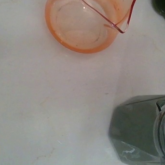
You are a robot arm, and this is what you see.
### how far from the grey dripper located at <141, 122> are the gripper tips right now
10.5 cm

